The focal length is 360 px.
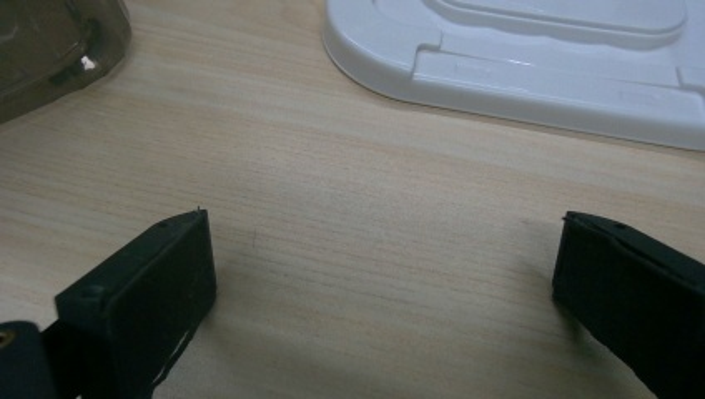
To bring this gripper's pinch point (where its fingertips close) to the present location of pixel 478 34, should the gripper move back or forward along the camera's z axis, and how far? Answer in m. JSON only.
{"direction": "forward", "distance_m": 0.020}

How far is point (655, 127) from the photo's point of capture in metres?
0.114

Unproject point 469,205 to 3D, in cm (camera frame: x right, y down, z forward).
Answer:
(3.6, 0.1, 10.9)

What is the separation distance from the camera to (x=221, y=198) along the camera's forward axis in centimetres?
11.0

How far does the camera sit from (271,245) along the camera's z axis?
0.103 meters

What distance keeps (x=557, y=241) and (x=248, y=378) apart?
92 millimetres

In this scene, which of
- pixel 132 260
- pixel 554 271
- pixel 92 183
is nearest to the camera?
pixel 132 260

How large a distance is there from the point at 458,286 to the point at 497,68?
0.075 m

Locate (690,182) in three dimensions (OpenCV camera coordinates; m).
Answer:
(0.107, -0.006, 0.113)

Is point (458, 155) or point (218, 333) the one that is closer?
point (218, 333)

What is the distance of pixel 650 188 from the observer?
11.2cm

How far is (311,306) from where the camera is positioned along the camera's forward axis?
96mm

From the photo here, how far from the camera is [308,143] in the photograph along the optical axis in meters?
0.119

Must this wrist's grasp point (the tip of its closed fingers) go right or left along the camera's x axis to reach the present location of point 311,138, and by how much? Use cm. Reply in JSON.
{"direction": "left", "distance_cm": 2.2}

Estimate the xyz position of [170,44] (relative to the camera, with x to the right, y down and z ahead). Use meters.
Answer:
(-0.071, -0.061, 0.140)

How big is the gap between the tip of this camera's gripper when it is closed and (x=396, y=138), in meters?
0.030

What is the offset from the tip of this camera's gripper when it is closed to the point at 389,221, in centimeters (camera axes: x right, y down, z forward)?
(0.2, -0.2, -0.6)

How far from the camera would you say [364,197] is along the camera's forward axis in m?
0.110

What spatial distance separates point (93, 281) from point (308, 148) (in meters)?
0.073

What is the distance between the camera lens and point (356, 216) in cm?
10.7

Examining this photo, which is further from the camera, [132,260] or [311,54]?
[311,54]

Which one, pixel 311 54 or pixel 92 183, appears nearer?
pixel 92 183

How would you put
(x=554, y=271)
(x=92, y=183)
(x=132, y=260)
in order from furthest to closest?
(x=92, y=183)
(x=554, y=271)
(x=132, y=260)

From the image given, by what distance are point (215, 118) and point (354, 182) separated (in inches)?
2.12

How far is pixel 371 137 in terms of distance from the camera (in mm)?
120

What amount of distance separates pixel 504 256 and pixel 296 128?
76 millimetres
